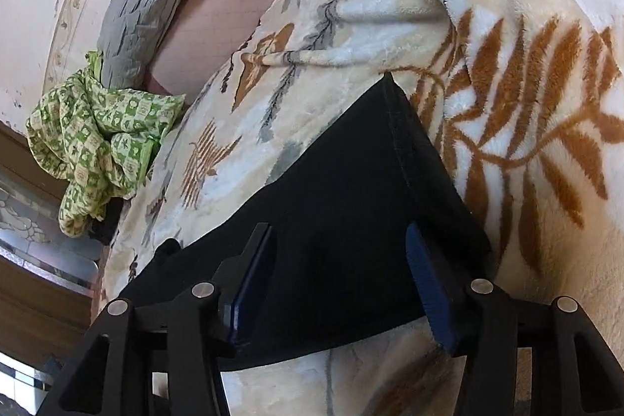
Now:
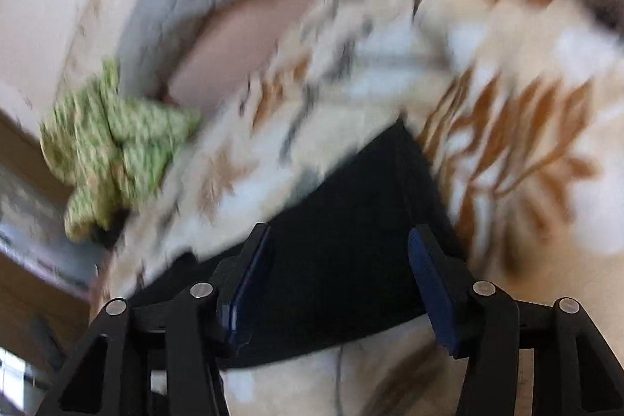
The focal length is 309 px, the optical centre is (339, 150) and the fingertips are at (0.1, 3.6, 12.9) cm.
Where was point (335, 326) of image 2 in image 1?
[334, 326]
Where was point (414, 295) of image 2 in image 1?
[413, 292]
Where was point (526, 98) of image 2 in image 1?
[539, 45]
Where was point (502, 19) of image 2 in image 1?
out of view
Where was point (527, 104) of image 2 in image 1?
[540, 53]
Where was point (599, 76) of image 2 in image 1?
[620, 20]
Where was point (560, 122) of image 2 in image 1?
[584, 72]
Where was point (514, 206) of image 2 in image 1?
[533, 178]
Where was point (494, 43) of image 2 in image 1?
out of view
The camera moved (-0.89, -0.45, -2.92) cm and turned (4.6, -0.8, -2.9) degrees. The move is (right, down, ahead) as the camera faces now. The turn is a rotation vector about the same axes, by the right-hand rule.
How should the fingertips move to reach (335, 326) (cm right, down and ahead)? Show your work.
Match in image 1: (334, 326)
Lens distortion: too large to triangulate
Depth by eye ~ 15.6 cm
Right of the camera ~ -0.2 cm
Down from the camera ~ 10.1 cm
From the fingertips = (right, down, depth) - fingertips = (-0.2, 10.1, 15.6) - (0.1, 3.6, 12.9) = (-0.3, 6.5, 2.7) cm
Would the fingertips close on that exact spot? no
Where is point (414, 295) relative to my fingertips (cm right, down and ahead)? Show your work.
Match in image 1: (413, 292)
Lens distortion: too large to triangulate
Depth by eye ~ 13.6 cm
Right of the camera ~ 3.7 cm
Down from the camera ~ 7.1 cm
From the fingertips = (right, down, depth) - fingertips = (3.7, 7.1, 13.6) - (0.1, 3.6, 12.9) = (3.6, 3.5, 0.7) cm
Would the fingertips close on that exact spot? no
